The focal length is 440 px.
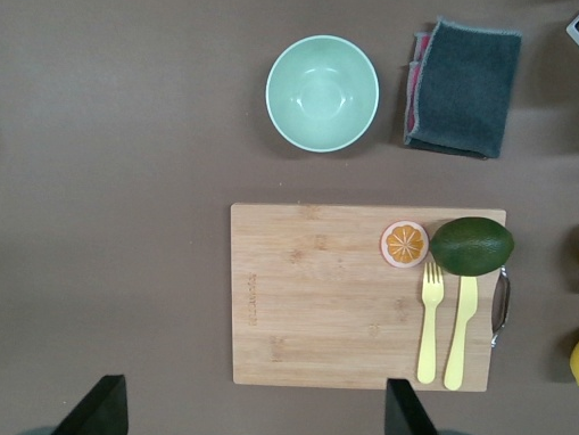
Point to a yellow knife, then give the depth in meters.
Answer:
(461, 330), 0.550 meters

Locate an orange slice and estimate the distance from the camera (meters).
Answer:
(405, 244), 0.533 meters

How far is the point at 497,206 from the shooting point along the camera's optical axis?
536mm

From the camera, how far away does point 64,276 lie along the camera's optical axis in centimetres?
57.9

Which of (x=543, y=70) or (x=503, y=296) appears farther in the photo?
(x=503, y=296)

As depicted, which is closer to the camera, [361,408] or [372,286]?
[372,286]

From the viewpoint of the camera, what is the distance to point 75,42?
1.746 ft

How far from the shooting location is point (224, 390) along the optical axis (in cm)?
59.3

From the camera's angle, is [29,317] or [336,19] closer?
[336,19]

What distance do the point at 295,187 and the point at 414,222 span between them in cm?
15.1

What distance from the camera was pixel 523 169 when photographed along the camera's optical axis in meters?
0.528

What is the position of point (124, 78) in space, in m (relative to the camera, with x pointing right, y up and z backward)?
(-0.200, 0.169, -0.535)

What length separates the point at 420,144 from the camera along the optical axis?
523 mm

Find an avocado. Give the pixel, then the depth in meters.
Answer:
[470,246], 0.474 meters

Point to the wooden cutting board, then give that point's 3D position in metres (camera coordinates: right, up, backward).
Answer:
(361, 295), at (0.090, -0.098, -0.551)

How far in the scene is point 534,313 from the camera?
554mm

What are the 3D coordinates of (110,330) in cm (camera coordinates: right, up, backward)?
(-24.1, -15.3, -58.8)

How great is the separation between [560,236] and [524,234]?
1.70 inches

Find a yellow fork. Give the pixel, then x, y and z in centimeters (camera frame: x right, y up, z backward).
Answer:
(428,323), at (17.5, -13.4, -55.0)

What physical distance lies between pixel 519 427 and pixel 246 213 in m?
0.463

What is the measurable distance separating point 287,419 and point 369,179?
0.343m

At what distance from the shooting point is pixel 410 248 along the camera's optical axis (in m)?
0.534
